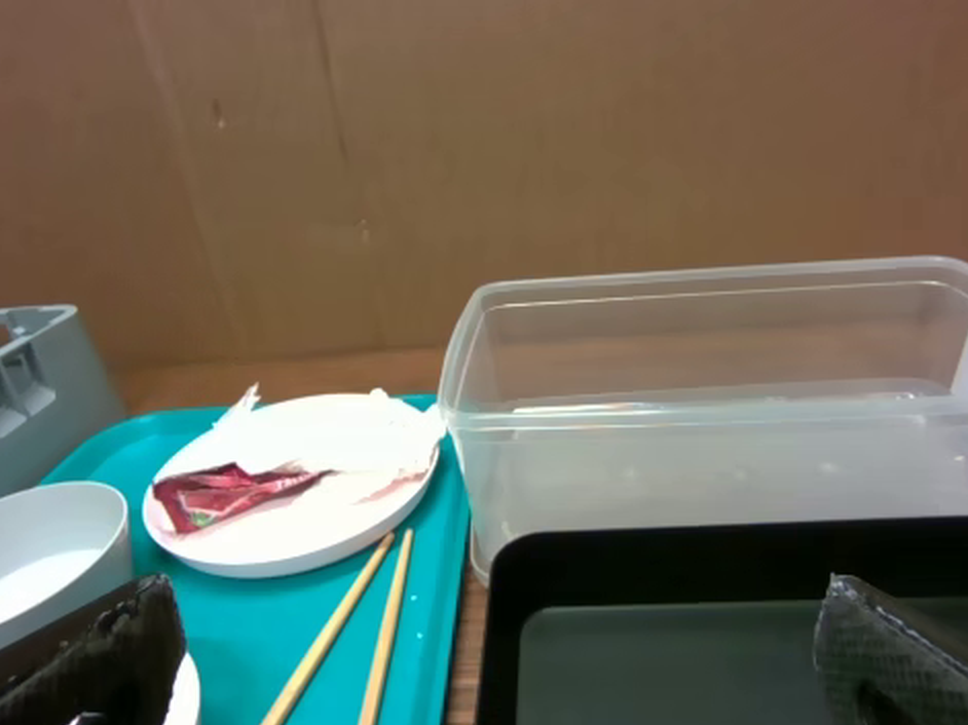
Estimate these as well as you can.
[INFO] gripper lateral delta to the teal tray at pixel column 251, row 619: 0.126 meters to the left
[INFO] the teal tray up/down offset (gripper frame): 0.187 meters down
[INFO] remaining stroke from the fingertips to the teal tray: 0.182 meters
